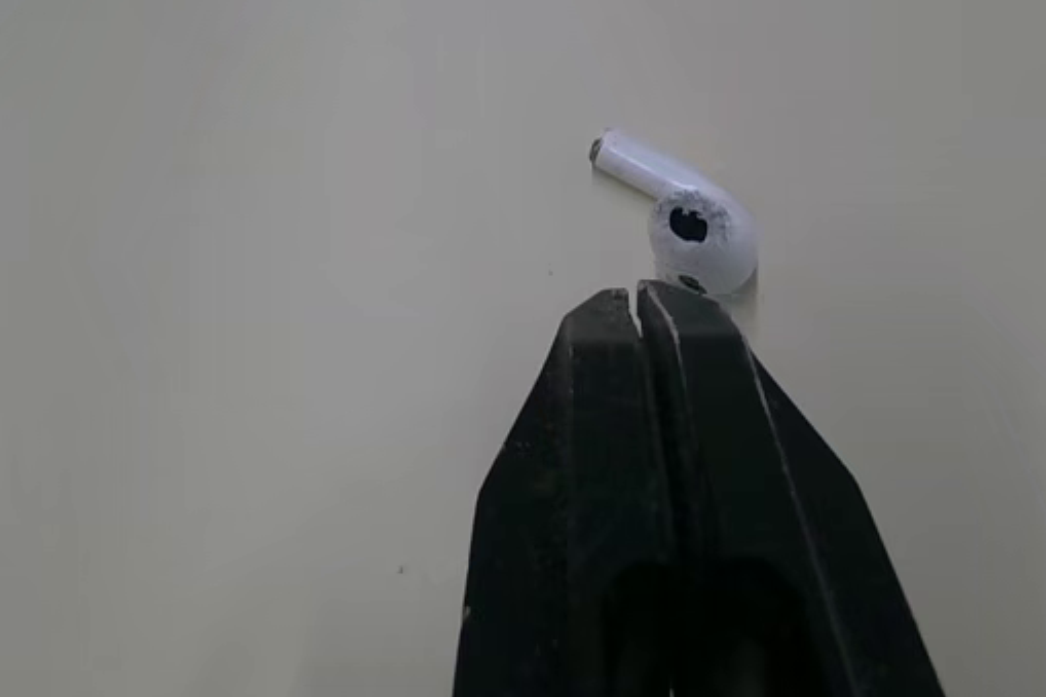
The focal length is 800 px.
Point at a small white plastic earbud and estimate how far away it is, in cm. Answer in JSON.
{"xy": [701, 233], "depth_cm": 11.6}
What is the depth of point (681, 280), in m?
0.118
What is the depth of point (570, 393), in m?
0.071
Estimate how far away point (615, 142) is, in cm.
12.1
